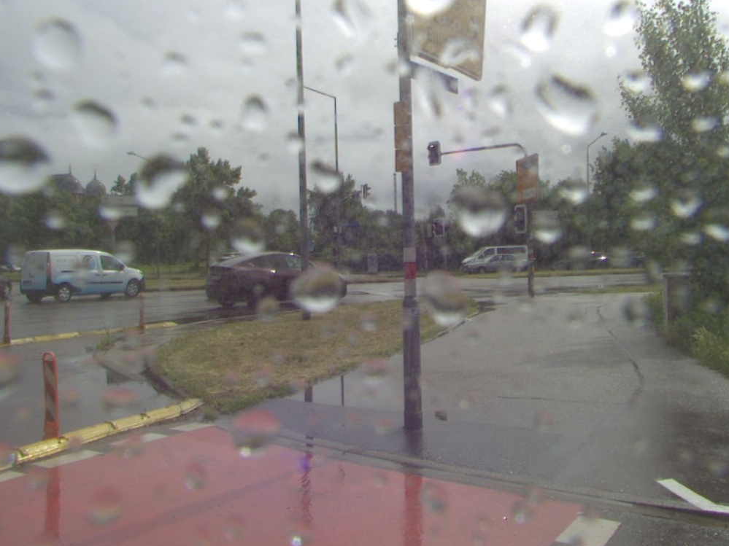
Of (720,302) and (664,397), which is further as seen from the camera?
(720,302)

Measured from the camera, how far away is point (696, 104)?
44.8 ft

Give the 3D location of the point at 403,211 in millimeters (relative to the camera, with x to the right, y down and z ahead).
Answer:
(352, -525, 6367)

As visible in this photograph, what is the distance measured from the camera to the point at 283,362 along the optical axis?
409 inches

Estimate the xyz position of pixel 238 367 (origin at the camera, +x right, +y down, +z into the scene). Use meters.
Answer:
(-1.75, 1.26, 9.98)

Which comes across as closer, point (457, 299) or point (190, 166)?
point (457, 299)

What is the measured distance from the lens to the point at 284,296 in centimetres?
2180

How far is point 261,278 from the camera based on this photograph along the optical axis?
2123cm

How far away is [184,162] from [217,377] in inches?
2061

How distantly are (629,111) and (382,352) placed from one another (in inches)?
250

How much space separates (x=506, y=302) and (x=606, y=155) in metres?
39.9

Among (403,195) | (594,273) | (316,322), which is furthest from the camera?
(594,273)

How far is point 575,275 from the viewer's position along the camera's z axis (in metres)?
39.4

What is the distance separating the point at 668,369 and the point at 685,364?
507 mm

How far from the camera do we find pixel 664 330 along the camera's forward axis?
12.2 meters

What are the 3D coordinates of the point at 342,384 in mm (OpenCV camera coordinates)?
(-274, 1346, 9030)

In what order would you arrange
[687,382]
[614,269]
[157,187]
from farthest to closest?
1. [157,187]
2. [614,269]
3. [687,382]

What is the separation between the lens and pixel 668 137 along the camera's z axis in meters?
12.2

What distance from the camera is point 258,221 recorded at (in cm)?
6135

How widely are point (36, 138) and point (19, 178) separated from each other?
602 millimetres

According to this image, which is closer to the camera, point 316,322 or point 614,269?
point 316,322

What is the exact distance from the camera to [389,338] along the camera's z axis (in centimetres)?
1312

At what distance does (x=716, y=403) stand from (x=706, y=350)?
241 centimetres
